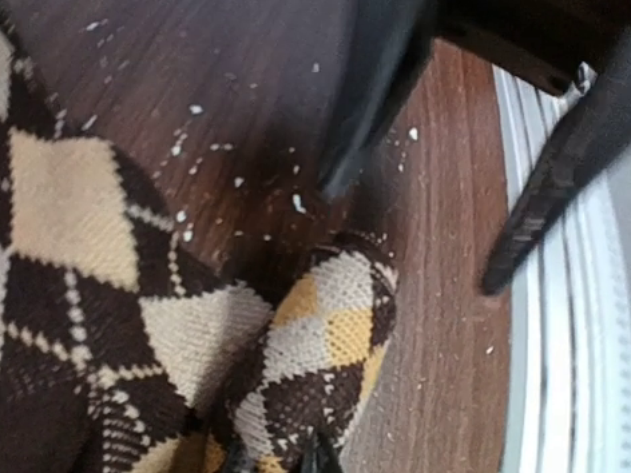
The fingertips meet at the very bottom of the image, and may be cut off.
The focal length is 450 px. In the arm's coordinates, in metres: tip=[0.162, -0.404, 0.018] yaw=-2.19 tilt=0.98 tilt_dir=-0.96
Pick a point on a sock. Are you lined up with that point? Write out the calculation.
Sock: pixel (330, 332)
Spot straight below the gripper: (280, 452)
Offset right in the picture ≈ 0.002 m
Offset up in the picture ≈ 0.026 m
Picture right, in the arm's axes = (cos(yaw), sin(yaw)) = (cos(-2.19), sin(-2.19)) = (-0.580, -0.814)
Picture up, in the arm's axes = (-sin(yaw), cos(yaw)) = (0.814, -0.580)
Move = offset right × picture right + offset up × picture up = 0.002 × (-0.580, -0.814) + 0.026 × (0.814, -0.580) = (0.020, -0.017) m
New position = tip + move = (0.162, -0.404) + (0.020, -0.017) = (0.182, -0.421) m
Distance to move = √(0.020² + (-0.017)²) = 0.026 m
Lined up (within 0.02 m)? 0.026 ≥ 0.02, so no
